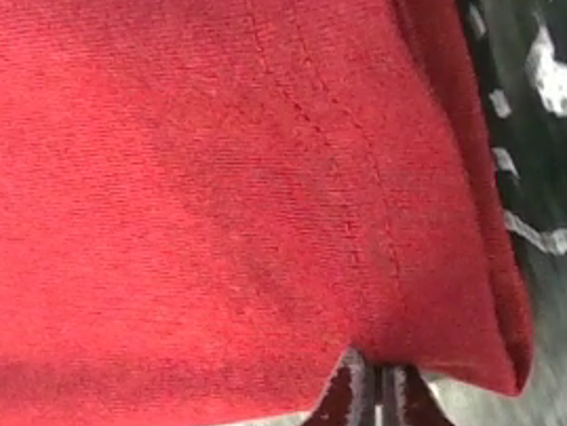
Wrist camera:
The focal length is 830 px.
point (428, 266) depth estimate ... 13.2 centimetres
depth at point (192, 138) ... 13.7 centimetres
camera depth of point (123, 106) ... 13.8 centimetres
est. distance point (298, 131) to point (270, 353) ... 4.3 centimetres
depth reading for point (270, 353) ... 15.0 centimetres
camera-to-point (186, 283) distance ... 14.8 centimetres
